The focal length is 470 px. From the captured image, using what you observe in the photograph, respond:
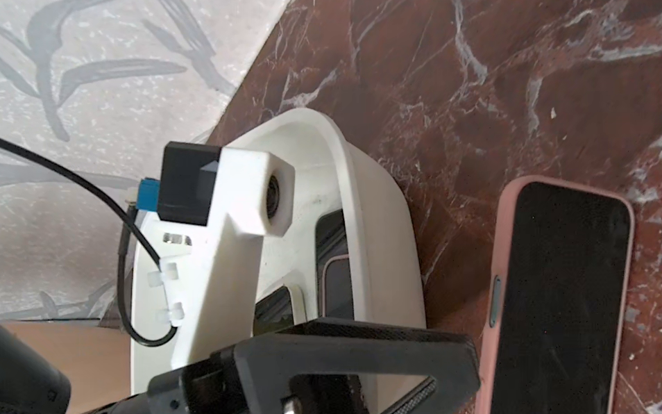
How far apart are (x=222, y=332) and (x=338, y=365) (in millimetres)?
59

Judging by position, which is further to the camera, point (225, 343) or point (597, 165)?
point (597, 165)

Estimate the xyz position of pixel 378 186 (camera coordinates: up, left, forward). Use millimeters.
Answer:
(11, -31, 290)

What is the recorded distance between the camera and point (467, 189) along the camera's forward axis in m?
0.294

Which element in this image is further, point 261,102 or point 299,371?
point 261,102

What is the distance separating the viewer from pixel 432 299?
304 mm

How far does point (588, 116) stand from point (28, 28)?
1.684 ft

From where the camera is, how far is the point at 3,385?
179mm

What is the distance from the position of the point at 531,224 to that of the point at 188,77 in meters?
0.483

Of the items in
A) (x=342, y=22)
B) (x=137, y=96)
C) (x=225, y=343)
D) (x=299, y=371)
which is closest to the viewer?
(x=299, y=371)

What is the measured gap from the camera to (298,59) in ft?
1.546

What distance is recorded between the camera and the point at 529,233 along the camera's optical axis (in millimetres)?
203

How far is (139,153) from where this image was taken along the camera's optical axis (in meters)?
0.672

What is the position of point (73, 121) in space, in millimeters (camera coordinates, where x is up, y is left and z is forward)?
(85, 286, 615)

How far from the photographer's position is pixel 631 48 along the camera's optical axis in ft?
0.733

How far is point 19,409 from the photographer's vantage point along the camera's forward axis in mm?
173

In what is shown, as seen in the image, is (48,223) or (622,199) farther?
(48,223)

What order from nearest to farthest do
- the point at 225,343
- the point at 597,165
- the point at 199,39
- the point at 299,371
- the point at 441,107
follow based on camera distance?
1. the point at 299,371
2. the point at 225,343
3. the point at 597,165
4. the point at 441,107
5. the point at 199,39

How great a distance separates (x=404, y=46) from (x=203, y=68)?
0.996 feet

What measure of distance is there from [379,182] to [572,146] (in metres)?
0.114

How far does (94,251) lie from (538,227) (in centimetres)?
75.6

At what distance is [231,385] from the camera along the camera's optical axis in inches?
6.55

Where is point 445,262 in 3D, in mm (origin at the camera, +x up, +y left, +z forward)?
(-35, -77, 300)
